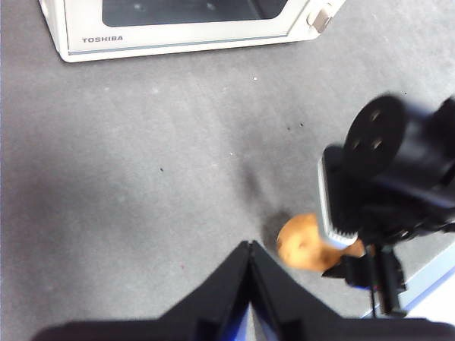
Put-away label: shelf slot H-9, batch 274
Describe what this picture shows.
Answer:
A black gripper is beside a yellow-brown, potato-like object over a grey surface, with part of a white Toshiba appliance at the top.
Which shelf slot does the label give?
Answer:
The label gives shelf slot H-9.
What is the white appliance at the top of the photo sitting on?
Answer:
It is sitting on a grey surface.
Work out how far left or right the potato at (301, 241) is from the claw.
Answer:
That's 5.5 cm to the right.
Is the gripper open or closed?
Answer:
The gripper is open, with its black fingers apart.
